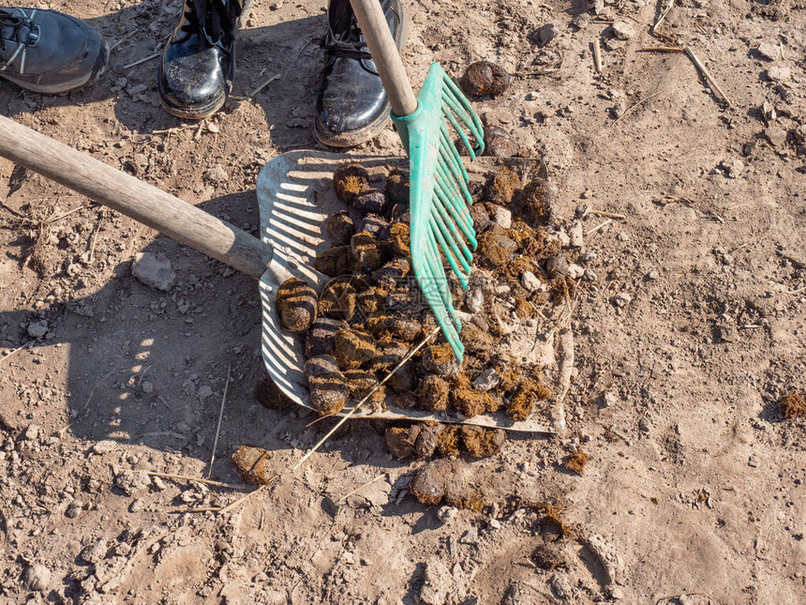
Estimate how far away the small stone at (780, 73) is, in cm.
350.0
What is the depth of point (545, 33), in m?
3.713
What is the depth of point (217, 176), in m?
3.355
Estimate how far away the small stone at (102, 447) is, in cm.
274.8
